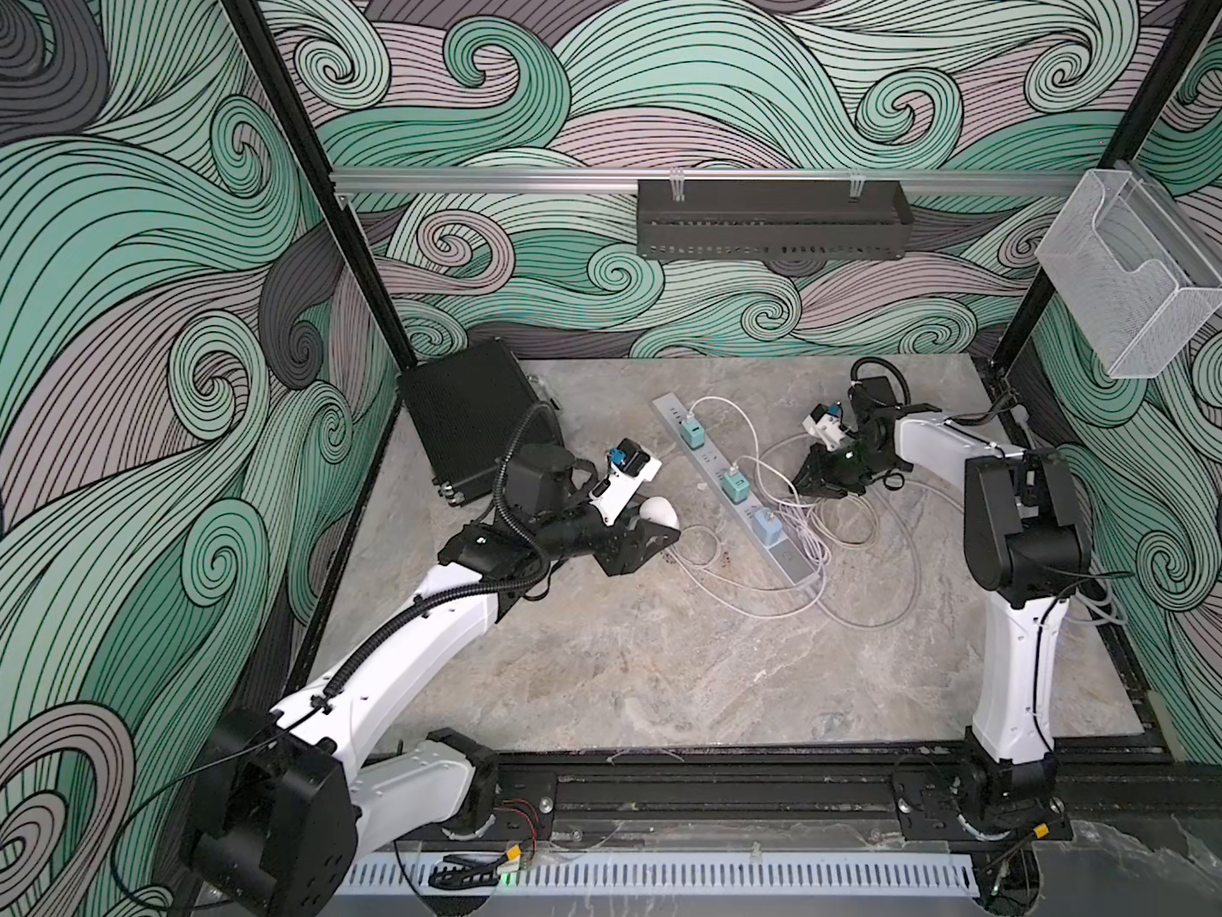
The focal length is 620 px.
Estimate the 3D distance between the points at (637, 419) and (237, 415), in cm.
59.8
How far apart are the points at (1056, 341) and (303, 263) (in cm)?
125.1
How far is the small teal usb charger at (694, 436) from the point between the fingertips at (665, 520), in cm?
27.1
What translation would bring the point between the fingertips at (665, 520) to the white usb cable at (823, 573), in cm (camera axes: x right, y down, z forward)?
23.0, 10.1, 13.4
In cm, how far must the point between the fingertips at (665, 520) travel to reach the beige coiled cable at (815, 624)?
29.6
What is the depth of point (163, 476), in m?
0.684
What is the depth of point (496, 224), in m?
1.053
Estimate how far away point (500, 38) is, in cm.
83.0
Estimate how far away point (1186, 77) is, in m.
0.834
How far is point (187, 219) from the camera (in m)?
0.719
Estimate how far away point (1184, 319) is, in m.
0.773
